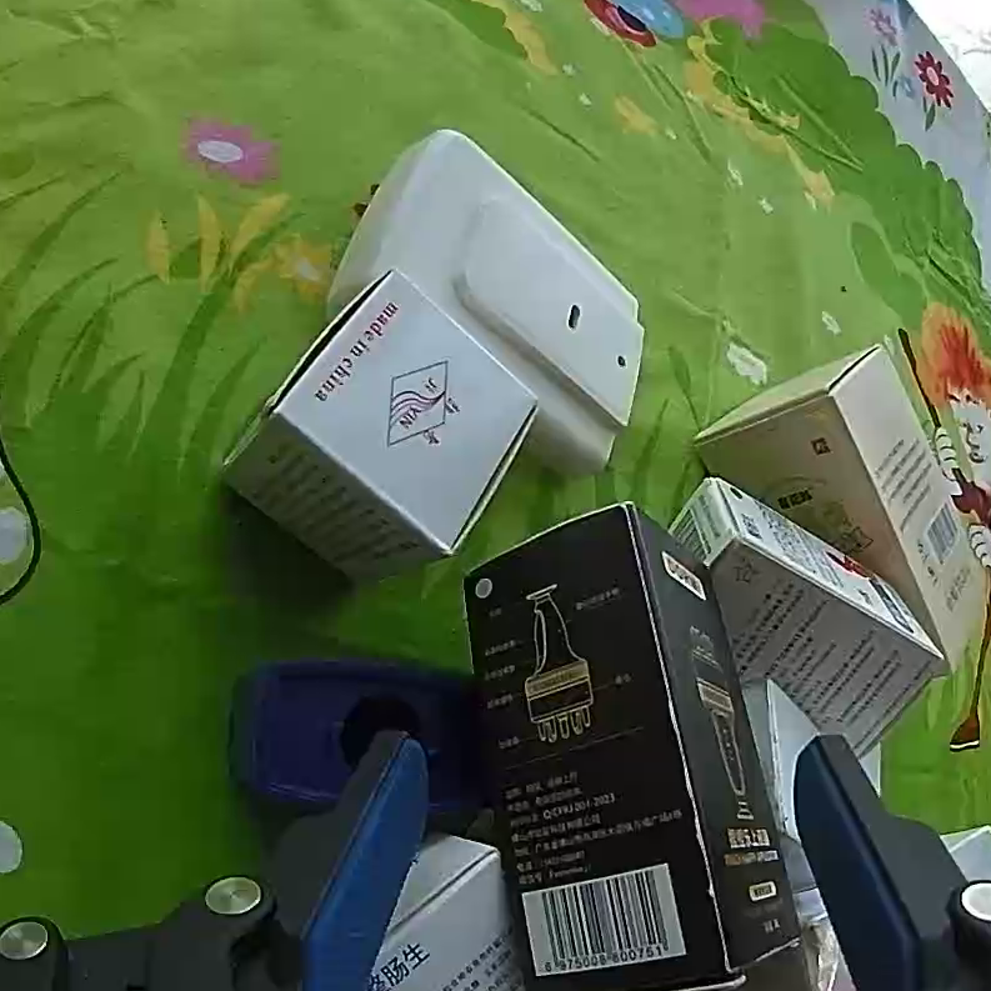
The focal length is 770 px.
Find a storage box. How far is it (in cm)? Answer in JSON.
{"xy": [616, 731], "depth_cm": 12.2}
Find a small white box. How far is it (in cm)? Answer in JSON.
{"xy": [380, 450], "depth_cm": 12.4}
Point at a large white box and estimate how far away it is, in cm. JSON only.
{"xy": [831, 444], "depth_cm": 20.4}
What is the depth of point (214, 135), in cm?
15.1
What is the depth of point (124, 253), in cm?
13.4
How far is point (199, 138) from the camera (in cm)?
14.8
